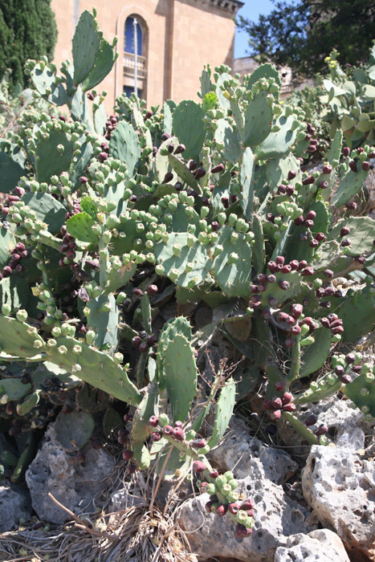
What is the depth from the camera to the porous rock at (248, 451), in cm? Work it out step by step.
Opposite edges: (223, 439), (284, 484)
Physical size across the view ≈ 31.4 cm
Apparent size = √((284 − 223)² + (484 − 439)²) = 76 px
Focal length ≈ 510 px
Depth = focal length × physical size ÷ apparent size = 510 × 31.4 ÷ 76 = 210.7 cm
